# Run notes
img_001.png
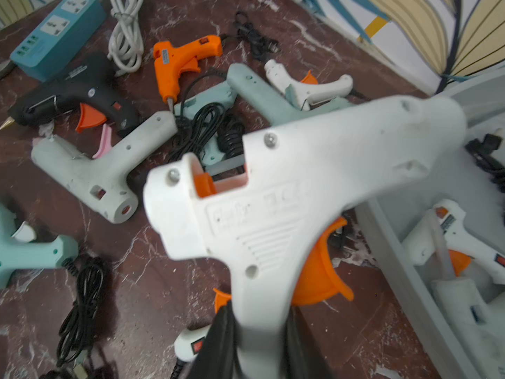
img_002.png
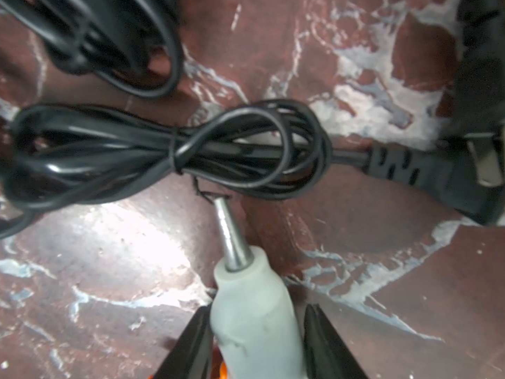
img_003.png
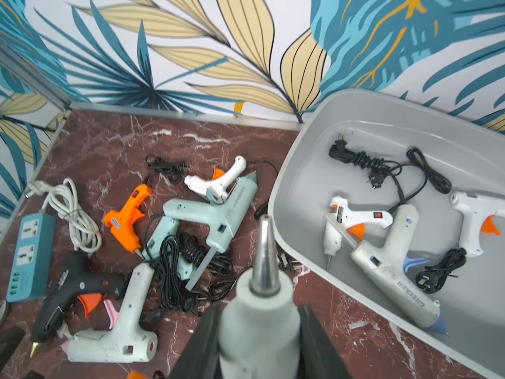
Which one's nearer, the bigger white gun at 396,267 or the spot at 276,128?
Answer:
the bigger white gun at 396,267
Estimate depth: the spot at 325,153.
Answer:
around 49.8 cm
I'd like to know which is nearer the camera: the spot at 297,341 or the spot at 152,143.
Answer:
the spot at 297,341
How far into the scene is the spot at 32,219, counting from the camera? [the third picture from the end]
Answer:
around 31.1 cm
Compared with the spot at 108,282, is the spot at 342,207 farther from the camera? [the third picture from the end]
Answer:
no
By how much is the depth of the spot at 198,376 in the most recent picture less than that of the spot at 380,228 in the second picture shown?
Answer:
3.2 cm
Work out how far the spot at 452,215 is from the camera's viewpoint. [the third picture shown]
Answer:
around 42.6 cm
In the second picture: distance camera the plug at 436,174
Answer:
around 7.9 cm
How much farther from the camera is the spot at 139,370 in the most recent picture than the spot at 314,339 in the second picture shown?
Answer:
33.5 cm
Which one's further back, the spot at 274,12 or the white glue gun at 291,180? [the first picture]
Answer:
the spot at 274,12
